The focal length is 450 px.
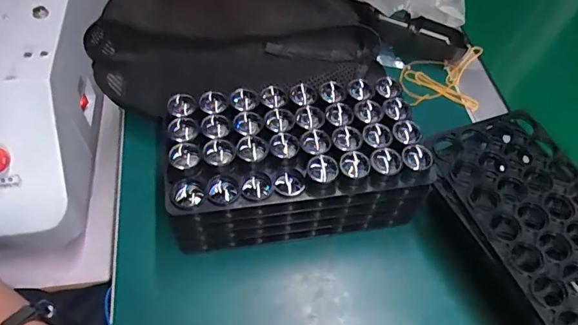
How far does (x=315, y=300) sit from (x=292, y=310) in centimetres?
1.9

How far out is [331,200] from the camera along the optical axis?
33.1cm

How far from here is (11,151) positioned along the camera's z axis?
1.599 ft

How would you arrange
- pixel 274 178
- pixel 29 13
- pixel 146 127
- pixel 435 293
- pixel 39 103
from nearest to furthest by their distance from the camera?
1. pixel 274 178
2. pixel 435 293
3. pixel 146 127
4. pixel 39 103
5. pixel 29 13

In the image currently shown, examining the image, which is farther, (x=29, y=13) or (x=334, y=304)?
(x=29, y=13)

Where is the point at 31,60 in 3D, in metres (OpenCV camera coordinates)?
(-0.286, -0.113, 0.500)

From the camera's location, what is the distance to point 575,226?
1.025 ft

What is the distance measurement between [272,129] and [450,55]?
251 mm

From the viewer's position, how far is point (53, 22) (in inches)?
21.46

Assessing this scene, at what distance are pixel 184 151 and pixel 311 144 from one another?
9.0cm

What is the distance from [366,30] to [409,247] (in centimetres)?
22.2

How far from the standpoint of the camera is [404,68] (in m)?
0.49

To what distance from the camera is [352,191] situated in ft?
1.06

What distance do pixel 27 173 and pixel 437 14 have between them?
0.50 m

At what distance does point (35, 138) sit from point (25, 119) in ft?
0.07

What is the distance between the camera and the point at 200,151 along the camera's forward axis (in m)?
0.32

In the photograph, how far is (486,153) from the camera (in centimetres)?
34.9

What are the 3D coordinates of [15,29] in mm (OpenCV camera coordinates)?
(-319, -155, 523)

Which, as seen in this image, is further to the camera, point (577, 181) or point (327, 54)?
point (327, 54)

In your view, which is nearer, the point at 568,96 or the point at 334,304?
the point at 334,304

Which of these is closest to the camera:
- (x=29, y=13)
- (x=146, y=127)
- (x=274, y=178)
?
(x=274, y=178)

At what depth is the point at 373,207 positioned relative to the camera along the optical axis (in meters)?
0.35

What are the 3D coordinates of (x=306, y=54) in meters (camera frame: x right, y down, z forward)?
(0.018, -0.107, 0.445)
